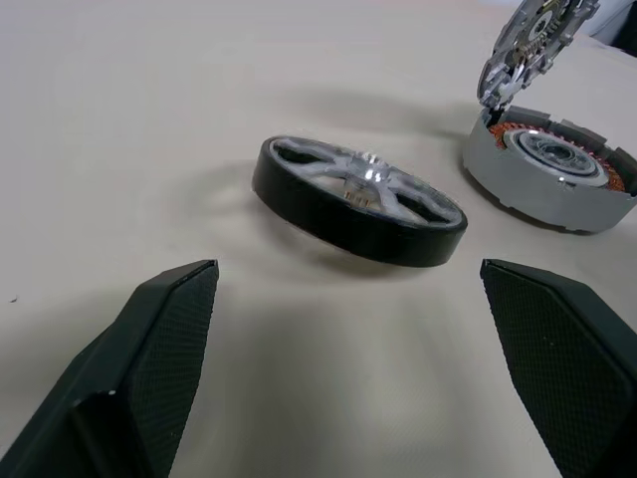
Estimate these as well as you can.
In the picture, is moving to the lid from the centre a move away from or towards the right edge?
towards
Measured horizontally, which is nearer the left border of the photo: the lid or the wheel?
the wheel
